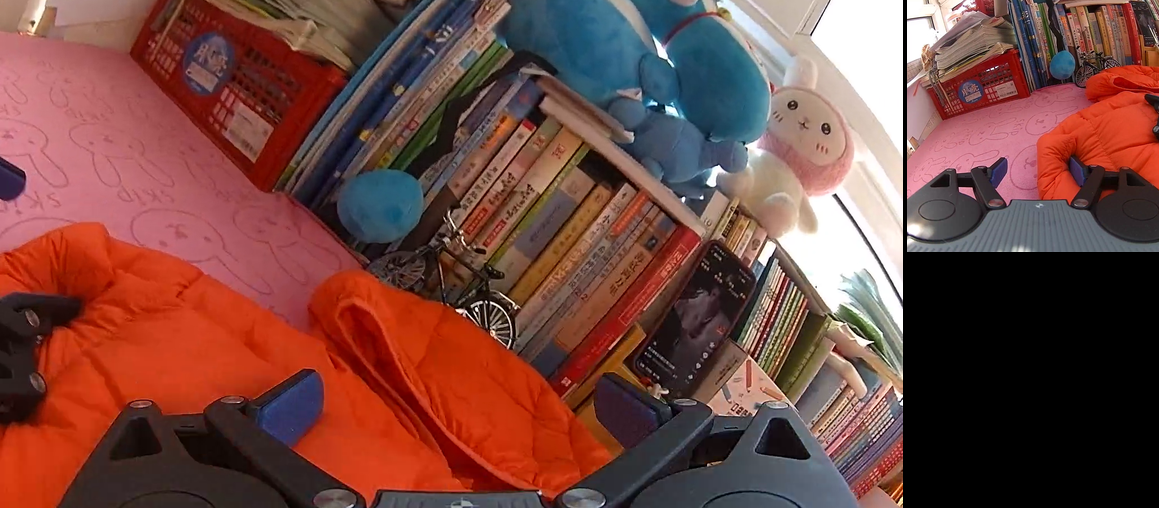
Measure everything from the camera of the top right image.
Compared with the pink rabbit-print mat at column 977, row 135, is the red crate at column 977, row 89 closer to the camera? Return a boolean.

False

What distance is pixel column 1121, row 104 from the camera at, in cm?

About 16.5 centimeters.

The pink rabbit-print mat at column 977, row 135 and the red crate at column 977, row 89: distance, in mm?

About 188 millimeters.

